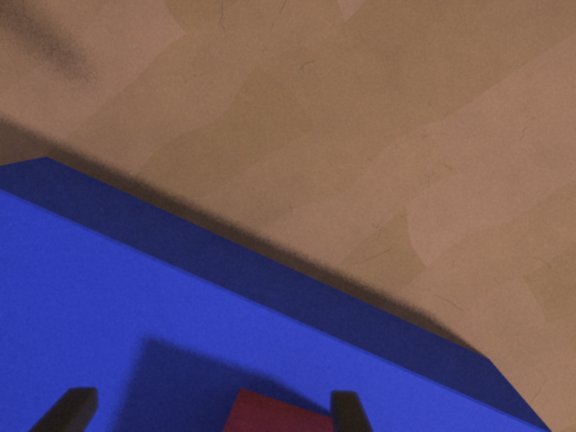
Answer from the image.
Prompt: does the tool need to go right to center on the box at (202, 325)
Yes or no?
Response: No

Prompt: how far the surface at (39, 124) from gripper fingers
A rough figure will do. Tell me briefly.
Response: Something like 15 cm.

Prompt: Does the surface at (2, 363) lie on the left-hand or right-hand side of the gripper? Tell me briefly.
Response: Left for the surface at (2, 363).

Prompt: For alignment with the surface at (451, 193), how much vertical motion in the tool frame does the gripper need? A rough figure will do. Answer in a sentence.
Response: The surface at (451, 193) is 2 cm up.

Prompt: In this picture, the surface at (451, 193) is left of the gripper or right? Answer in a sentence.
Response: The answer is right.

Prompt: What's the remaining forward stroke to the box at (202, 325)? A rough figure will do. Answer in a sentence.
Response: It's 7 cm.

